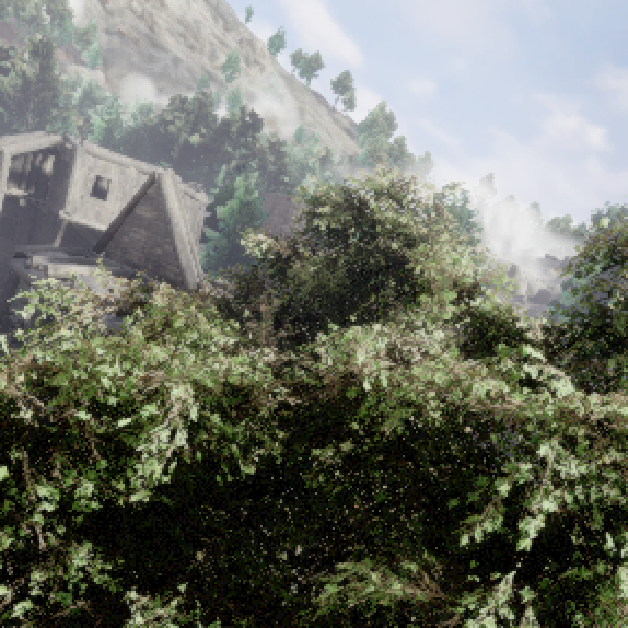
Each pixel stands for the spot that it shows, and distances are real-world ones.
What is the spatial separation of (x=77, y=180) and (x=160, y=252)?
12.2m

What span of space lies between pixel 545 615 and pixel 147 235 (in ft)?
67.3

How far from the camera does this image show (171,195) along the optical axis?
21989 millimetres

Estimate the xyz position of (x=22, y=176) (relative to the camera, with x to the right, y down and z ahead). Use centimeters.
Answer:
(-1490, -661, 3938)

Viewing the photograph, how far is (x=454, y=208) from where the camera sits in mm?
46898

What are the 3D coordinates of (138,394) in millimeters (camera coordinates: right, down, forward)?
(-971, 475, 3959)

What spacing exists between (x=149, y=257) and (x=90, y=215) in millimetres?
11400

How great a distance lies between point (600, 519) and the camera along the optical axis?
11.7ft

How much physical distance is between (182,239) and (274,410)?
48.8 feet

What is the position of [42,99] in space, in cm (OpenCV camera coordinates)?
(-2443, -1847, 7082)

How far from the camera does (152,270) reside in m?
21.9

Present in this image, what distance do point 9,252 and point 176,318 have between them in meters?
32.0

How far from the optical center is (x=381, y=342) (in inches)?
437

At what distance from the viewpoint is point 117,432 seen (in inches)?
149

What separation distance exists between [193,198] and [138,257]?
14.6m

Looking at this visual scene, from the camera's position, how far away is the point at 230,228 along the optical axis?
39.0m

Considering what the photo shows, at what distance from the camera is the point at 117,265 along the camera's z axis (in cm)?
2329

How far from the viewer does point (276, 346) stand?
505 inches
